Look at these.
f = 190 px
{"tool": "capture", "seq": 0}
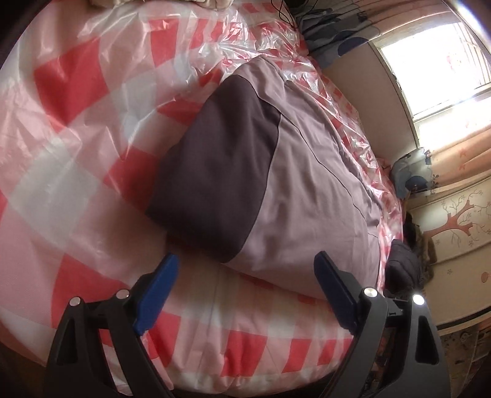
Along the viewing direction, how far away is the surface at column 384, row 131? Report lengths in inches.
37.8 in
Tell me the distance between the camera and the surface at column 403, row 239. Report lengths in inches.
36.7 in
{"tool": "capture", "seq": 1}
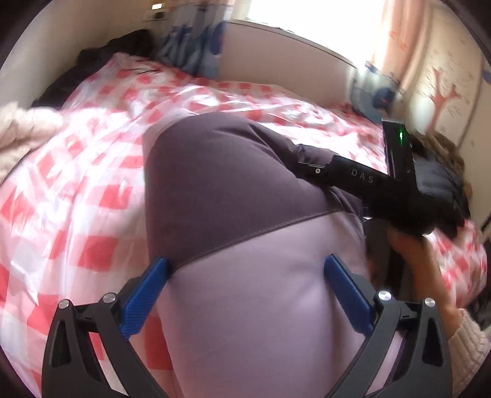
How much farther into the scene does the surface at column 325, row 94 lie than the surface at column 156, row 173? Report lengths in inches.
33.9 in
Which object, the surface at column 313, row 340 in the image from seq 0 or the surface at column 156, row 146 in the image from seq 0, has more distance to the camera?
The surface at column 313, row 340 in the image from seq 0
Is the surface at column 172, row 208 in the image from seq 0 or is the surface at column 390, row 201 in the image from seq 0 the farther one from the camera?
The surface at column 390, row 201 in the image from seq 0
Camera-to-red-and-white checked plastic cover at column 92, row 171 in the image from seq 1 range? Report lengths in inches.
11.3 in
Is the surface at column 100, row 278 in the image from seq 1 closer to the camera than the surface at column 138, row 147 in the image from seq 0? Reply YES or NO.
NO
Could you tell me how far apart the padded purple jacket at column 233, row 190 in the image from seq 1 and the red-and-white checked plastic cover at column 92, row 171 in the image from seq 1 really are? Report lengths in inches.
13.6 in
